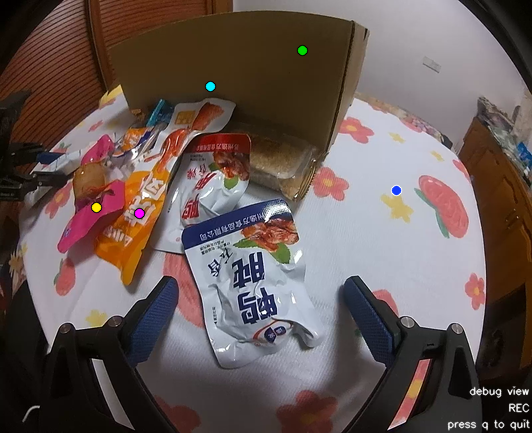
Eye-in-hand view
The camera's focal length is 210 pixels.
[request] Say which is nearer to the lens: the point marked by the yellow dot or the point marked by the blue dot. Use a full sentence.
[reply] In the depth comparison of the point marked by the yellow dot and the point marked by the blue dot, the closer one is the point marked by the yellow dot.
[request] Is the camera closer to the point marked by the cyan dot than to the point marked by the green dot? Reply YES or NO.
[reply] NO
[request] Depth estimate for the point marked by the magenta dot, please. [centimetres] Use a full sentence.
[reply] From where the picture was taken, the point marked by the magenta dot is about 12.0 centimeters away.
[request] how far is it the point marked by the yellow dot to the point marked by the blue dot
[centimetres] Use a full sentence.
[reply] The point marked by the blue dot lies at a distance from the point marked by the yellow dot of about 24.6 centimeters.
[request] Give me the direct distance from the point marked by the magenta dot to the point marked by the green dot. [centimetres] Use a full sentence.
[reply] The point marked by the magenta dot and the point marked by the green dot sit about 15.5 centimeters from each other.
